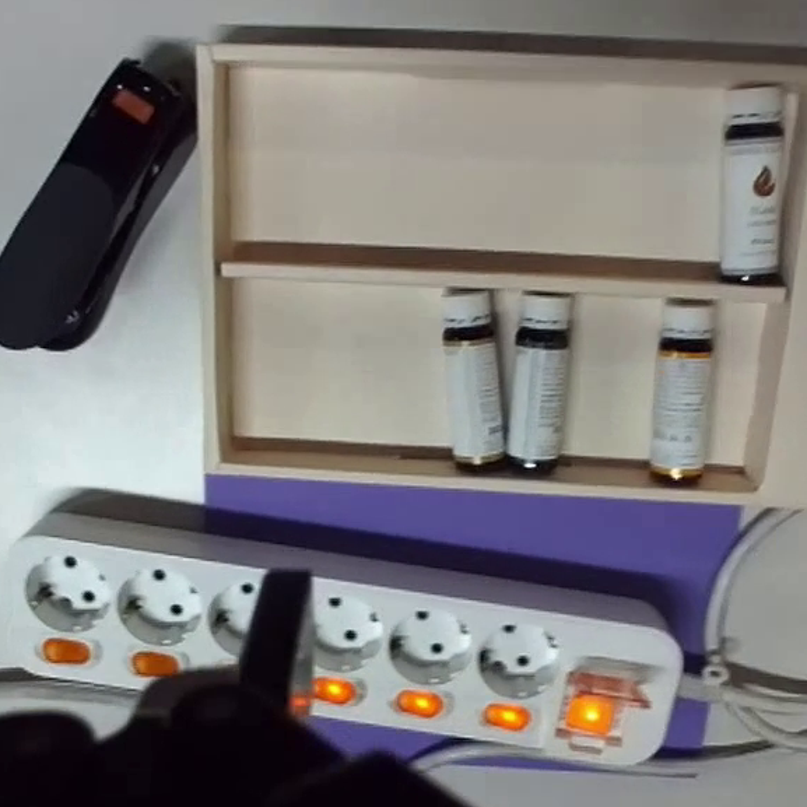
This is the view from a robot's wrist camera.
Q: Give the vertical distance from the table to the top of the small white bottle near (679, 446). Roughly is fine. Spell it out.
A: two centimetres
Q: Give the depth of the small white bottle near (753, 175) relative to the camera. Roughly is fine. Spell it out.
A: forty-three centimetres
